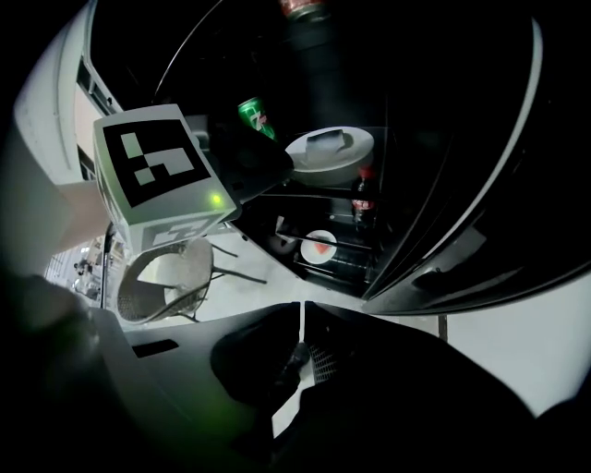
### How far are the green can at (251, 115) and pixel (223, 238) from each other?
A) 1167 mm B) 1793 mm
A

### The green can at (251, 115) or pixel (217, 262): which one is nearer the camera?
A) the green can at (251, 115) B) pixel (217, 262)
A

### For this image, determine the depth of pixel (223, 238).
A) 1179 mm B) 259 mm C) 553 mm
A

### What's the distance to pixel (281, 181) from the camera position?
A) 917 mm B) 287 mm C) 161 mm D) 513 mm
C

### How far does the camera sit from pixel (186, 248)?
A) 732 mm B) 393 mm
A

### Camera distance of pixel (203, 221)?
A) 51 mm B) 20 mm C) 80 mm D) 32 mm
C

